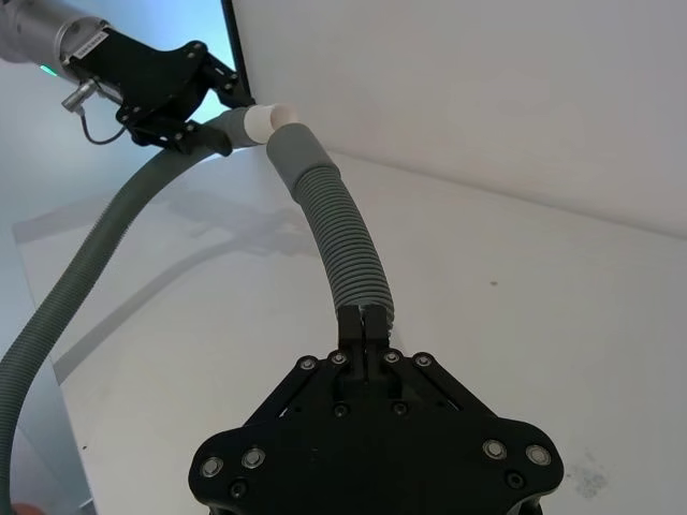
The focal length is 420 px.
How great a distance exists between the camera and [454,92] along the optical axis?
448 mm

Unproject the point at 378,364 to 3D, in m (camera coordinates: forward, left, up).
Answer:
(0.149, -0.012, -0.038)

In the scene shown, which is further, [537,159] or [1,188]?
[1,188]

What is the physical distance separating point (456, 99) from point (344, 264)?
34.8 cm

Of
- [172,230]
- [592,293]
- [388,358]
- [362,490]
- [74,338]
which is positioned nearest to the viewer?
[362,490]

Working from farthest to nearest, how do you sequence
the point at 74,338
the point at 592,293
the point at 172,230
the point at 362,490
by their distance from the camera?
the point at 172,230 > the point at 74,338 > the point at 592,293 > the point at 362,490

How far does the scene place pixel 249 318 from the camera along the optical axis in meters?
0.377

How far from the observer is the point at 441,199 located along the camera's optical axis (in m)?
0.495

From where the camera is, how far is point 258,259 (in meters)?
0.456

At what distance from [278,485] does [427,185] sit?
1.534 ft

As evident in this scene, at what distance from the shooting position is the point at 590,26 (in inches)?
12.84

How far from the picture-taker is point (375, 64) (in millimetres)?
513

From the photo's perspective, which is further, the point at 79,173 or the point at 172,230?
the point at 79,173

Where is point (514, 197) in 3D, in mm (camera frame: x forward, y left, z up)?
(466, -188, 66)

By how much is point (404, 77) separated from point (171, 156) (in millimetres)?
302

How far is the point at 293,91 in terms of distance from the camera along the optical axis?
677mm

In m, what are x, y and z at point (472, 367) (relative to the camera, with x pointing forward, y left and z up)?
(0.293, -0.089, -0.077)

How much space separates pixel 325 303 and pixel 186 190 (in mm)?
387

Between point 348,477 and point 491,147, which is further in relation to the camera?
point 491,147

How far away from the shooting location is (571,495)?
212mm

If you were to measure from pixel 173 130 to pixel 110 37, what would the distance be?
10.0 cm

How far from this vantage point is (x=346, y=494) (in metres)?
0.096

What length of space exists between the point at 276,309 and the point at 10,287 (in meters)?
0.731
